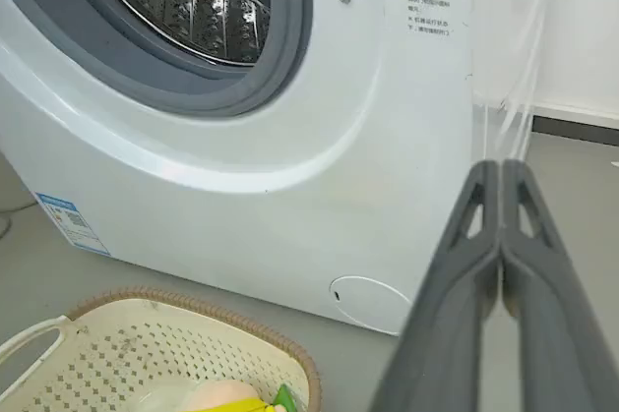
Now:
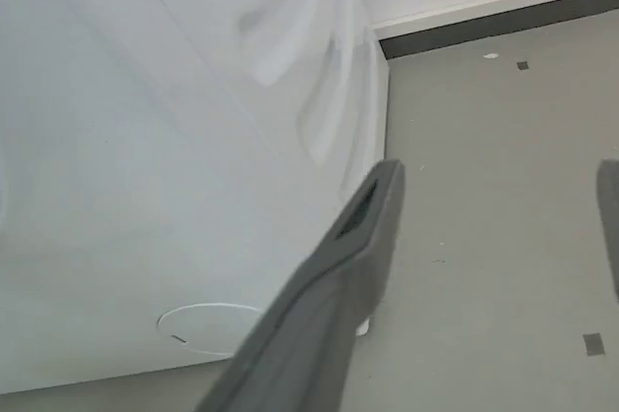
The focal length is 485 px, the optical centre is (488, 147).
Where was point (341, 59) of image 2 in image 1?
[517, 132]
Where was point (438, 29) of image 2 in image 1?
[583, 126]
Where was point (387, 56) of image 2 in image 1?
[532, 128]
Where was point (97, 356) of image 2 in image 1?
[270, 281]
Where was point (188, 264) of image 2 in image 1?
[392, 252]
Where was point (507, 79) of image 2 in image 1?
out of view
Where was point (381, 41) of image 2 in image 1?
[534, 116]
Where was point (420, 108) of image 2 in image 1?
[548, 185]
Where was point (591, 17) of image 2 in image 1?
out of view
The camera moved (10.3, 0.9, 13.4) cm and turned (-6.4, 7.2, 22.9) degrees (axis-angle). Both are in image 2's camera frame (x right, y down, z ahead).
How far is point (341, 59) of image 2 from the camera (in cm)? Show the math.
Same point in image 1: (517, 132)
Lens distortion: small
Without the rotation = (517, 132) rotated by (6.4, -7.2, -22.9) degrees = (438, 81)
Shift in x = 438 - 341 = 97 px
Pixels from centre = 438 - 488 = -50 px
Depth = (focal length * move right - pixels from centre * move ahead) / shift = (485 * 10.3 - (-50) * 13.4) / 97 = (4995.5 - (-670)) / 97 = 5665.5 / 97 = 58.4 cm
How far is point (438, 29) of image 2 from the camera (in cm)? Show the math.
Same point in image 1: (583, 126)
Lens distortion: small
Without the rotation = (583, 126) rotated by (6.4, -7.2, -22.9) degrees = (497, 50)
Shift in x = 497 - 438 = 59 px
Pixels from centre = 497 - 488 = 9 px
Depth = (focal length * move right - pixels from centre * move ahead) / shift = (485 * 10.3 - 9 * 13.4) / 59 = (4995.5 - 120.6) / 59 = 4874.9 / 59 = 82.6 cm
